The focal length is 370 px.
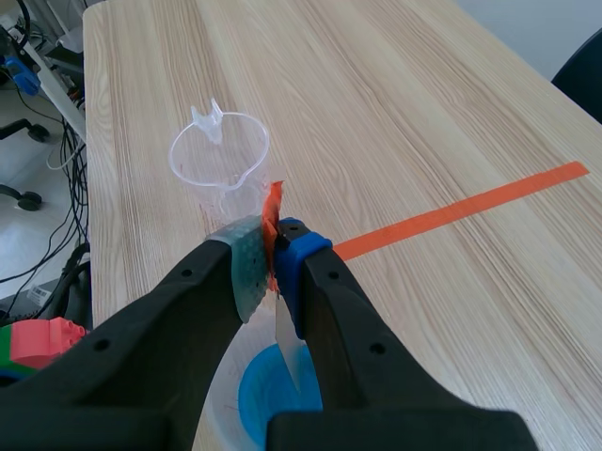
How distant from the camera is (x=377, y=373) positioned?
2.38 inches

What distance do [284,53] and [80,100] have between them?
940 mm

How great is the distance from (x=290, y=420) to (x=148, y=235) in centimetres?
39.3

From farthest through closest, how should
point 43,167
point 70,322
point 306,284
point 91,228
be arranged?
point 43,167 > point 91,228 > point 70,322 > point 306,284

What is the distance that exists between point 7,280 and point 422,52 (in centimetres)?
148.6

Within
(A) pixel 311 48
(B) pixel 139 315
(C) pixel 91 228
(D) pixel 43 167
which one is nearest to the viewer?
(B) pixel 139 315

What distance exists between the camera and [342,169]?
0.423 m

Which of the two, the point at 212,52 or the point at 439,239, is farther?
the point at 212,52

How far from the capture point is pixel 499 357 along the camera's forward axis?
303 mm

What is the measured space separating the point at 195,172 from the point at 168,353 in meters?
0.323

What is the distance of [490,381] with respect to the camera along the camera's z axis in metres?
0.294

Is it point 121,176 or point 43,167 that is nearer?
point 121,176

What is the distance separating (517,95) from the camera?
0.464 meters

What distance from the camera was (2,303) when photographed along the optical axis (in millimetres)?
601

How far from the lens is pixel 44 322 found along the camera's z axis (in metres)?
0.310

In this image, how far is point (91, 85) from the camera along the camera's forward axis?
0.552m

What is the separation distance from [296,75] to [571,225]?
384 mm

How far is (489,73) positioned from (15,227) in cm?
164.2

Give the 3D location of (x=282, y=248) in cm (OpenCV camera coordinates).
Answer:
(-0.7, 0.8, 11.3)

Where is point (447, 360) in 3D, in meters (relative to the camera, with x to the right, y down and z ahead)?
(0.117, 0.114, 0.305)

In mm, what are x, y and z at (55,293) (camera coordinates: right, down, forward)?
(-408, 114, 592)

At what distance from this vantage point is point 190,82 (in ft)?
1.759
